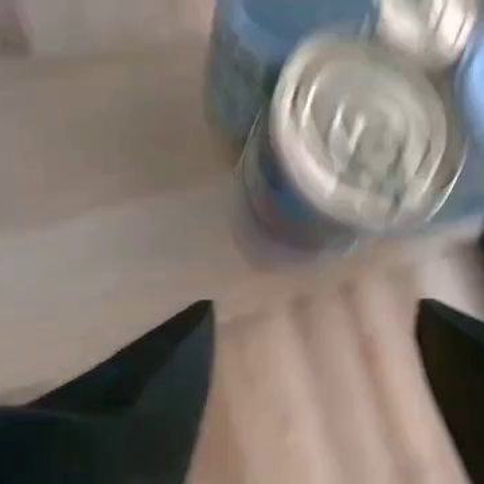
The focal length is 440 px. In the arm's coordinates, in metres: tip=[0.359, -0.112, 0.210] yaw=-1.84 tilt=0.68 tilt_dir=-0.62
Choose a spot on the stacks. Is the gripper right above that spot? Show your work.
Stacks: pixel (360, 129)
Where the gripper would land: (224, 346)
Error right in the picture ≈ 0.037 m
Error up in the picture ≈ 0.087 m
Picture right, in the arm's axes = (cos(yaw), sin(yaw)) = (cos(-1.84), sin(-1.84)) = (-0.266, -0.964)
Picture up, in the arm's axes = (-sin(yaw), cos(yaw)) = (0.964, -0.266)
Move = error right * picture right + error up * picture up = 0.037 * (-0.266, -0.964) + 0.087 * (0.964, -0.266) = (0.074, -0.059) m
Target = tip + move = (0.359, -0.112) + (0.074, -0.059) = (0.433, -0.171) m
Length of the move = sqrt(0.074^2 + (-0.059)^2) = 0.095 m
Lined up (within 0.02 m)? 0.095 >= 0.02, so no
